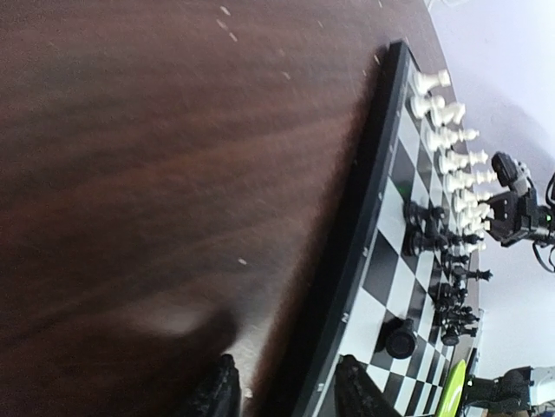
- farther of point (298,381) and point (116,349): Point (298,381)
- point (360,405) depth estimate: 0.06 m
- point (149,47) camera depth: 0.08 m
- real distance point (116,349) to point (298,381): 0.07 m
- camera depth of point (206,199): 0.09 m
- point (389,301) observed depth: 0.15 m
